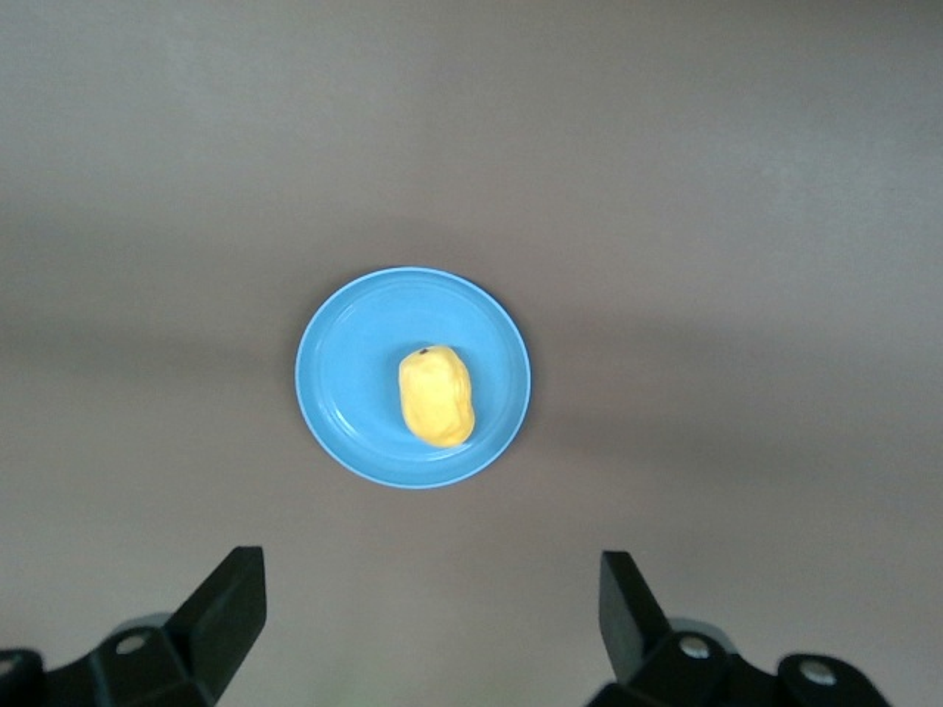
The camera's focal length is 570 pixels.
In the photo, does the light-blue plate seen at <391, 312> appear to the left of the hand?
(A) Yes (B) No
(A)

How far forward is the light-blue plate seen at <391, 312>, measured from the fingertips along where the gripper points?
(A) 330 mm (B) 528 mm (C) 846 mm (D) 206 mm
(A)

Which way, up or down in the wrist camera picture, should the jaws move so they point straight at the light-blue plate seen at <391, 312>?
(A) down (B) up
(B)

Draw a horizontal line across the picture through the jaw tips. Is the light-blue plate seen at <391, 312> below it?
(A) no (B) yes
(A)

